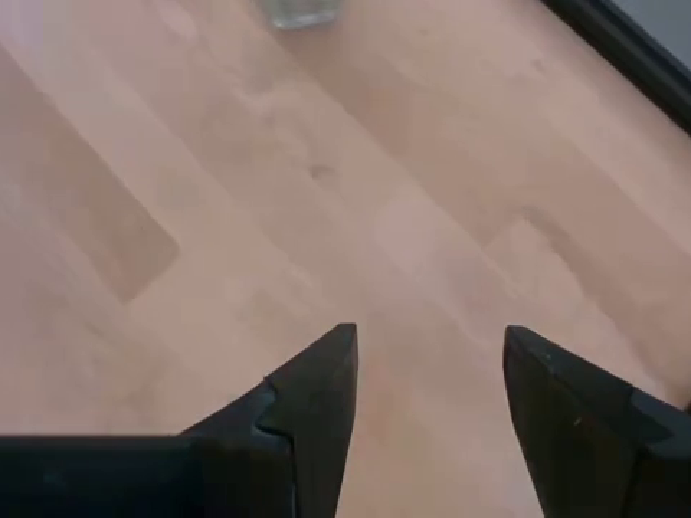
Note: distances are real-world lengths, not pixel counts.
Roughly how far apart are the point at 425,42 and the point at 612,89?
0.132 metres

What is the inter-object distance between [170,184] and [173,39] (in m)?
0.106

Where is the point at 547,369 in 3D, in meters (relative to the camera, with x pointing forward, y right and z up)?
(0.079, 0.036, -0.020)

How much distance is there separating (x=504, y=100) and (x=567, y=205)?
8.3 cm

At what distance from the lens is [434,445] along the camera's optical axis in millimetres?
269

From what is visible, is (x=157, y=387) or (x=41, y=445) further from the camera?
(x=157, y=387)

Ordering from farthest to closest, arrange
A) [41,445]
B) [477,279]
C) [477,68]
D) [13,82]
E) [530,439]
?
[13,82] → [477,68] → [477,279] → [530,439] → [41,445]

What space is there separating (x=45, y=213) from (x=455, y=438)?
295 millimetres

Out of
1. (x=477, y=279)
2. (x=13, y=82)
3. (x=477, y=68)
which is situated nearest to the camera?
(x=477, y=279)

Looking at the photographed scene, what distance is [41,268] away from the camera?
312 mm

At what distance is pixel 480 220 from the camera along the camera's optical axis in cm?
29.2

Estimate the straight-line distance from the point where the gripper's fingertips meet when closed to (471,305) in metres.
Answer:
0.184

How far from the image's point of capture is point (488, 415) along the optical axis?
26.9cm

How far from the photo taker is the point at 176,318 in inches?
11.73

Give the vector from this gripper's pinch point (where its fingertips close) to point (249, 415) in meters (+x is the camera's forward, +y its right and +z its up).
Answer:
(-0.043, -0.034, -0.002)

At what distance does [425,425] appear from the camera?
272 millimetres

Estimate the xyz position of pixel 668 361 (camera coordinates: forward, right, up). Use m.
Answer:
(0.264, 0.198, -0.063)

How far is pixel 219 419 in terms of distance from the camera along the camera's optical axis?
6.4cm

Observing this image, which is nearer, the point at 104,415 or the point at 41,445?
the point at 41,445

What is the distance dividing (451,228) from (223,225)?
5.72 inches

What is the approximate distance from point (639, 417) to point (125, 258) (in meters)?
0.306

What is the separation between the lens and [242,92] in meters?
0.323

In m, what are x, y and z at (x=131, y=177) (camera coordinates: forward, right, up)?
(0.318, -0.138, 0.053)

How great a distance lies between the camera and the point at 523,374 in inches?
3.57

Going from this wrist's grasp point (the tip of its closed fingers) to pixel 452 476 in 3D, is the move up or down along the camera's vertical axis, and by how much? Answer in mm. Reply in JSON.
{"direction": "down", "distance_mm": 108}

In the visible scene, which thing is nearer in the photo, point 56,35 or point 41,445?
point 41,445

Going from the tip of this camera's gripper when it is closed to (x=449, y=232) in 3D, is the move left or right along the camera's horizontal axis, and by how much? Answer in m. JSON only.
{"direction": "right", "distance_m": 0.046}
